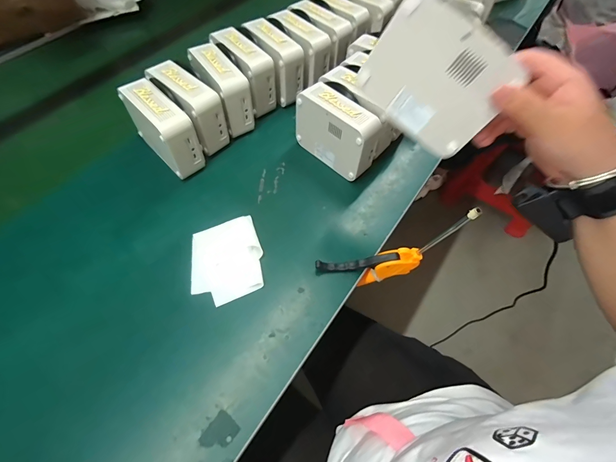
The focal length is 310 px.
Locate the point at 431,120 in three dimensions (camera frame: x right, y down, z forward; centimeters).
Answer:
(12.2, -10.9, 30.8)

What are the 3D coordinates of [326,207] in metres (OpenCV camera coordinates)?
(0.027, -0.035, 0.459)

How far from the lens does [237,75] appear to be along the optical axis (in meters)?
0.458

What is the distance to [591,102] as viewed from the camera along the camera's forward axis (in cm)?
25.6

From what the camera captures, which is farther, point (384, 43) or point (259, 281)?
point (259, 281)

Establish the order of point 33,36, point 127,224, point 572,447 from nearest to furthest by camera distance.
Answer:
1. point 572,447
2. point 127,224
3. point 33,36

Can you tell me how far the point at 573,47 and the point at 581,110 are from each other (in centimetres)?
78.0

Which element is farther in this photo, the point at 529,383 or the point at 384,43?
the point at 529,383

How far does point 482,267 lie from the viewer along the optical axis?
128.5cm

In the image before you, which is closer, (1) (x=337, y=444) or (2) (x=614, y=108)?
(1) (x=337, y=444)

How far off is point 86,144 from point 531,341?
64.90 inches

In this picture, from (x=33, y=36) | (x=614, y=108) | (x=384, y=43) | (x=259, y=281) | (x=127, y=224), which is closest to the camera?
(x=384, y=43)

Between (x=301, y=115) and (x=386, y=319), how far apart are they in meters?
0.787

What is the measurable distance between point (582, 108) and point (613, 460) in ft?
0.841

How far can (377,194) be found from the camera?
0.476 meters

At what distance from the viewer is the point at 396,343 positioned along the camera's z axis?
1.759ft

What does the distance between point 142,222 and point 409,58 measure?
0.388 metres

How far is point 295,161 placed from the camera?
0.503 m

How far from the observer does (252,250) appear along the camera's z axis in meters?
0.412

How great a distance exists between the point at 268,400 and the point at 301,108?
1.263 feet

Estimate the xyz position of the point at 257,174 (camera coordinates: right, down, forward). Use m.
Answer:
(-0.079, -0.088, 0.487)

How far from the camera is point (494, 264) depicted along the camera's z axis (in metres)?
1.260

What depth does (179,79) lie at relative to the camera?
0.442m
